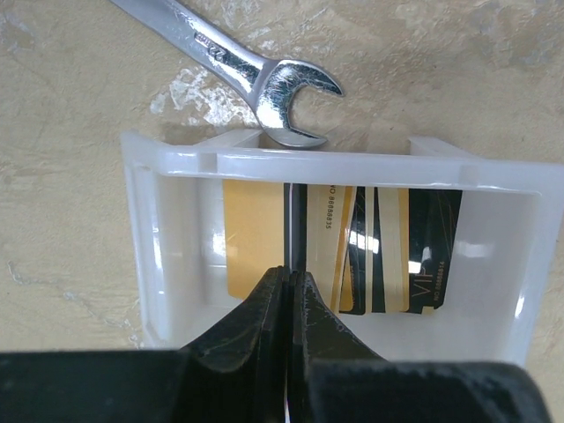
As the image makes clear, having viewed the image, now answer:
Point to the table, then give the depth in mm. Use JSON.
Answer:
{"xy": [39, 106], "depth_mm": 218}

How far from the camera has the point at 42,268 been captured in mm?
248

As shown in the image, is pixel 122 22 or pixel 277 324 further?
pixel 122 22

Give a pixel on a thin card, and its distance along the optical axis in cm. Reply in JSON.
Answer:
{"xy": [289, 225], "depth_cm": 20.3}

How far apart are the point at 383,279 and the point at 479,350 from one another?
6.0 cm

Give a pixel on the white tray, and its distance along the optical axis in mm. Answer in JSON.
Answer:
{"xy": [390, 165], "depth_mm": 126}

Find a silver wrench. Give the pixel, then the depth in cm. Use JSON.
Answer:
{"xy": [267, 84], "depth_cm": 19.3}

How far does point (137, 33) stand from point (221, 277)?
0.140 m

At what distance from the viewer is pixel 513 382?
3.0cm

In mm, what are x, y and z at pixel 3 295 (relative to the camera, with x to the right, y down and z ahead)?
(-180, 55, 257)

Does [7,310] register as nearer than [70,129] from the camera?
No

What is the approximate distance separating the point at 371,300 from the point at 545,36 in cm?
16.2

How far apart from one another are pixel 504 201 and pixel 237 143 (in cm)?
12.0

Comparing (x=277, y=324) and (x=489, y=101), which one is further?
(x=489, y=101)

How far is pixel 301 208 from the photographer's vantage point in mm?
198

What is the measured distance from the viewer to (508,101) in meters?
0.186

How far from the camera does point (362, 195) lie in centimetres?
19.2

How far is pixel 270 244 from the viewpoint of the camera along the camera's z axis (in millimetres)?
211

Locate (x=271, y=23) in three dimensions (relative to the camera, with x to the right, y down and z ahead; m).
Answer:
(-0.005, -0.095, 0.192)

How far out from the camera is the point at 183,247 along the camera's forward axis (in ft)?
0.679

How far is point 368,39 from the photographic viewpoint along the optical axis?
18.8 centimetres
